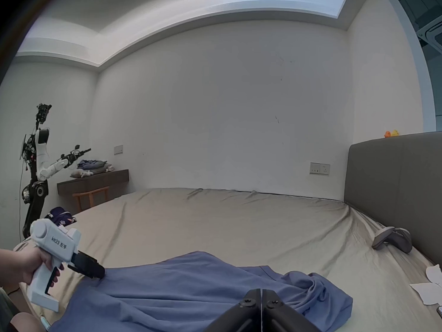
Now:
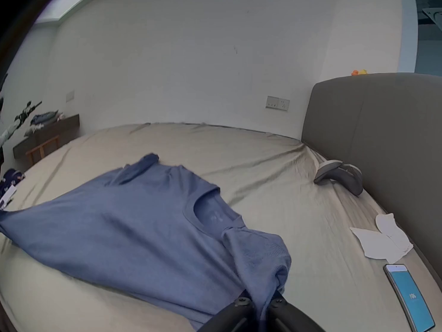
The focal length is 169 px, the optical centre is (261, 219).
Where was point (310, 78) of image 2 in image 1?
[345, 141]
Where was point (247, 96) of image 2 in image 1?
[291, 164]
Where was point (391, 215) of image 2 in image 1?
[437, 266]
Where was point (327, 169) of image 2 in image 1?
[384, 236]
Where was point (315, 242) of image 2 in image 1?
[390, 301]
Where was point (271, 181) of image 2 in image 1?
[342, 253]
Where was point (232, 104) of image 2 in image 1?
[279, 173]
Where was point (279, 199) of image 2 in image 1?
[354, 270]
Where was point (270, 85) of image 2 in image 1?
[310, 152]
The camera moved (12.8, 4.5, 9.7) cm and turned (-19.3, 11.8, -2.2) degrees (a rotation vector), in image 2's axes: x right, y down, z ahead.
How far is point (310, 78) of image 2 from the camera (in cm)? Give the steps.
Same point in image 1: (345, 141)
Lens distortion: too large to triangulate
Depth ~ 98.8 cm
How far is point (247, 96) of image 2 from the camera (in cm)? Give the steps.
Same point in image 1: (291, 164)
Lens distortion: too large to triangulate
Depth ~ 107.1 cm
